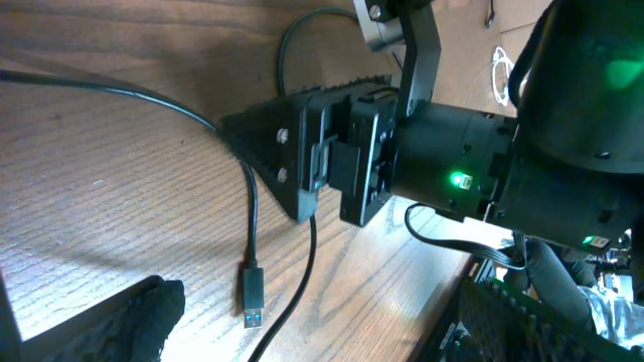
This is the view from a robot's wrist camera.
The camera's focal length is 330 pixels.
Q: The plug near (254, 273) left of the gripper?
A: yep
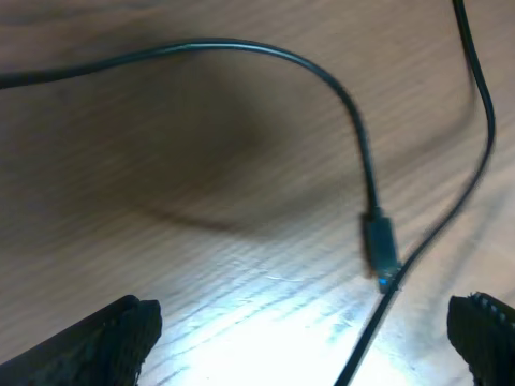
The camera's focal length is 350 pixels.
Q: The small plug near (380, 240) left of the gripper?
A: nope
